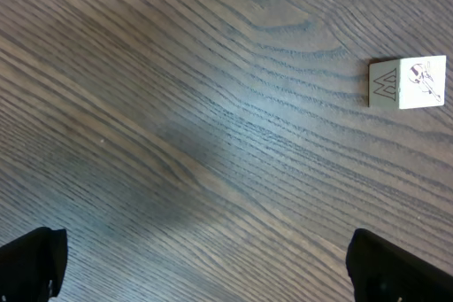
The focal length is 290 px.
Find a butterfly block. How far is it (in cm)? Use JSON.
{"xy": [408, 80], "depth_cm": 17.5}
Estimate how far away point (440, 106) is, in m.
0.212
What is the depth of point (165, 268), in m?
0.210
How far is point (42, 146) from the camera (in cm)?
19.1
